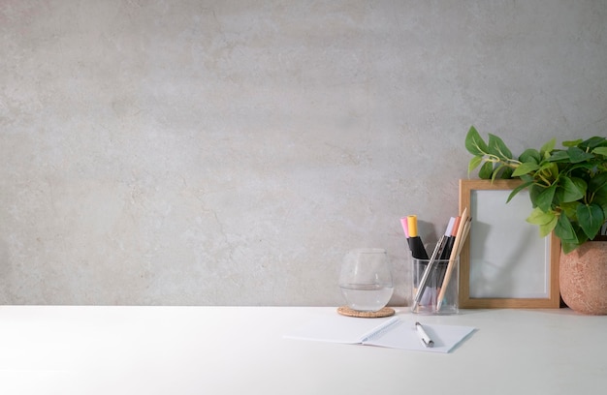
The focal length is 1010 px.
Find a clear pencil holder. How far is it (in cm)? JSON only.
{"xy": [435, 287], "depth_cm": 172.4}
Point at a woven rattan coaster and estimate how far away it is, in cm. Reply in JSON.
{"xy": [366, 314], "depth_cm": 169.7}
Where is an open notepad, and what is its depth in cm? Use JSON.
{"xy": [381, 332], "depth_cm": 156.1}
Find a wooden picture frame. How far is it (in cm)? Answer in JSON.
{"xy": [505, 251], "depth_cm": 176.6}
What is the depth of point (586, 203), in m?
1.68
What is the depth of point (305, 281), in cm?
181.5
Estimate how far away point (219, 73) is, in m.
1.81
